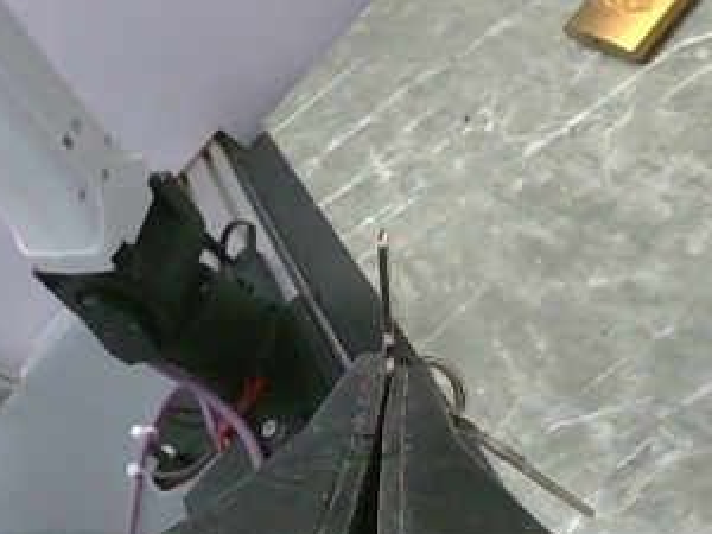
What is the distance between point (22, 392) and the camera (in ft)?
2.74

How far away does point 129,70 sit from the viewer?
0.78 metres

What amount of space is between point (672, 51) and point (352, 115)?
27.1 centimetres

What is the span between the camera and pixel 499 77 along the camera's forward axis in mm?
587

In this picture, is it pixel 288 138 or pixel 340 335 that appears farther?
pixel 288 138

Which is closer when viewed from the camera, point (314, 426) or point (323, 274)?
point (314, 426)

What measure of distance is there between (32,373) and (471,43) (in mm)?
485

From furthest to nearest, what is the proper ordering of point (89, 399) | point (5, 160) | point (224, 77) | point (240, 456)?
point (224, 77)
point (89, 399)
point (240, 456)
point (5, 160)

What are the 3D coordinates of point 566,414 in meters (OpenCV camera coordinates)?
(0.093, 0.065, 0.409)

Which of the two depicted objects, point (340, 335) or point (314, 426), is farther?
point (340, 335)

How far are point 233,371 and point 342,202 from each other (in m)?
0.14

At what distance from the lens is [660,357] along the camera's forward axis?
389mm

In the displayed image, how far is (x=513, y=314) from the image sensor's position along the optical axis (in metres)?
0.47

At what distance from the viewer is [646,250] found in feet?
1.40

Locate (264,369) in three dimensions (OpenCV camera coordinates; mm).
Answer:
(-55, 62, 575)

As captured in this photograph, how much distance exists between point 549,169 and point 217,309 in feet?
0.68

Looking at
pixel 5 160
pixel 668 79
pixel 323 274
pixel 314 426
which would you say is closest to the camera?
pixel 314 426

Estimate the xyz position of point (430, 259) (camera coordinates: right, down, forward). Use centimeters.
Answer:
(4.4, -0.4, 53.7)

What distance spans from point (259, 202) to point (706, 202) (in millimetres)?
389

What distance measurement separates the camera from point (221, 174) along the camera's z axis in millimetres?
793

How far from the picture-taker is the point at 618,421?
38.7cm

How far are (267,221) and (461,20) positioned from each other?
204mm

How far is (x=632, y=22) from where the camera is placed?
0.50m
